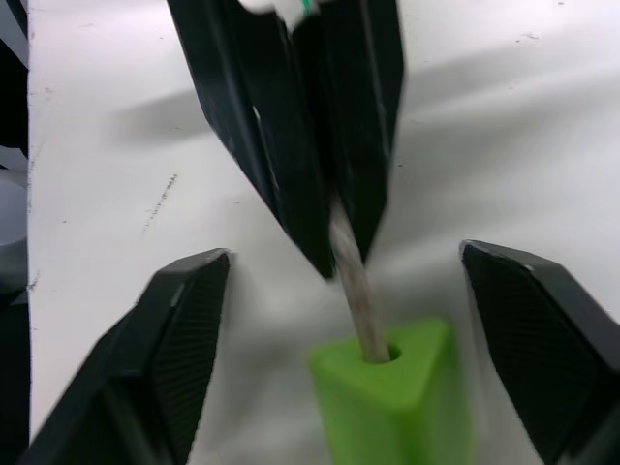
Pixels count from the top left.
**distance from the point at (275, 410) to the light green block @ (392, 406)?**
around 3.8 centimeters

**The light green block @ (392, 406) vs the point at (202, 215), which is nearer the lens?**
the light green block @ (392, 406)

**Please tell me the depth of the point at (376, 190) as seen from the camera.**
around 7.1 centimeters

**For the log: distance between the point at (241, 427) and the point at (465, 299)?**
around 6.3 centimeters

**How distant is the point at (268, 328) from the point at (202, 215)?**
around 3.8 centimeters

